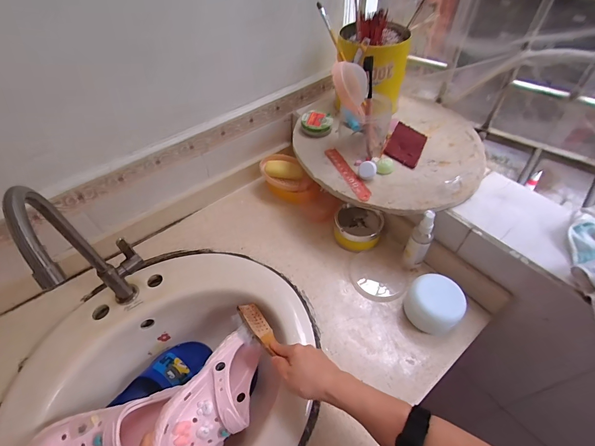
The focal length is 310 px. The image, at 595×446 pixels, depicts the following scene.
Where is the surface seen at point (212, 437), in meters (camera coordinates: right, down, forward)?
(-0.120, 0.302, 0.437)

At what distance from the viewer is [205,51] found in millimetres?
607

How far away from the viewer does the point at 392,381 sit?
487 mm

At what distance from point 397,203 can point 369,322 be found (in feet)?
0.711

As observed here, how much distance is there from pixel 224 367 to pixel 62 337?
0.301 m

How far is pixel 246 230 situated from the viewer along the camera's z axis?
69.4 cm

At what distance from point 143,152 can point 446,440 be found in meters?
0.646

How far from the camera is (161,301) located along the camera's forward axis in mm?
585

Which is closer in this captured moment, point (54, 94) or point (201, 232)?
point (54, 94)

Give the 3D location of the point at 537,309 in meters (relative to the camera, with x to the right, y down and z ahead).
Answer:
(0.397, 0.144, 0.512)

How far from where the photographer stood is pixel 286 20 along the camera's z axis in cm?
66.0

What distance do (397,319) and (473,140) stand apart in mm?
413

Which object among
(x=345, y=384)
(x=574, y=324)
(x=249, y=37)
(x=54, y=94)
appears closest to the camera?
(x=345, y=384)

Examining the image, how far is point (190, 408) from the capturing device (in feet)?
1.422

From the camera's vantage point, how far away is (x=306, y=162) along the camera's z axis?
62.2 cm

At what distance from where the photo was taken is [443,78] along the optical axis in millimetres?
734

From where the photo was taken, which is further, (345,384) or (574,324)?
(574,324)

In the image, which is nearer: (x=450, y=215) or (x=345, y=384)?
(x=345, y=384)

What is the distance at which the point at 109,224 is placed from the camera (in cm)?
62.7

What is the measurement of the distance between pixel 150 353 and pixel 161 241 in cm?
22.8

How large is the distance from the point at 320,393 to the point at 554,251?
1.395 feet

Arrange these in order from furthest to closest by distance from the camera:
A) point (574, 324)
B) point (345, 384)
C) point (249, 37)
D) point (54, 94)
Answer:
point (249, 37), point (54, 94), point (574, 324), point (345, 384)

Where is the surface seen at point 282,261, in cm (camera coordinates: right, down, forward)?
(-3.1, 7.9, 64.1)
